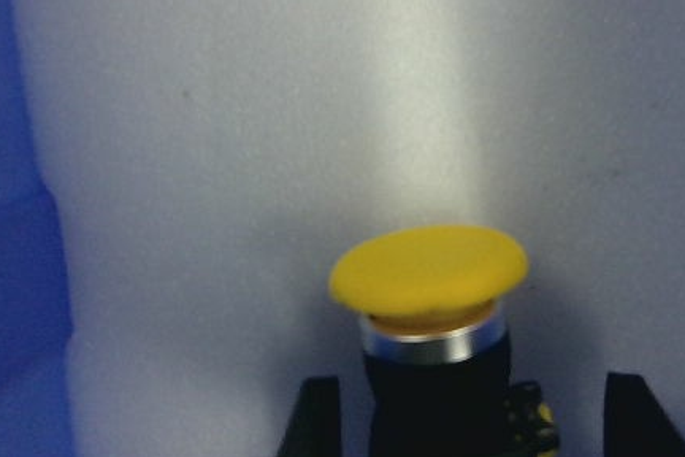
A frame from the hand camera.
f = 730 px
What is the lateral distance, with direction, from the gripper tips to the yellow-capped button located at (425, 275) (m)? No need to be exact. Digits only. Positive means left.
+0.01
